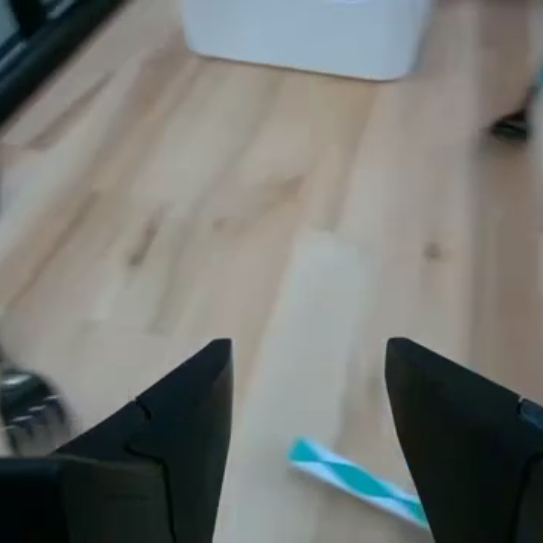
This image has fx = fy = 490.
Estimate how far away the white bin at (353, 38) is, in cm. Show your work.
True size ≈ 17.5 cm
Edge pixels: (187, 39), (420, 39)
Size in the image = 420 - 187 = 233 px
Distance from the camera = focal length · true size / size in the image = 490 · 17.5 / 233 = 36.8 cm
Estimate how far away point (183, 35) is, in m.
0.412
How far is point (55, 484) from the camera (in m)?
0.035
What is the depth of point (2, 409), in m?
0.215
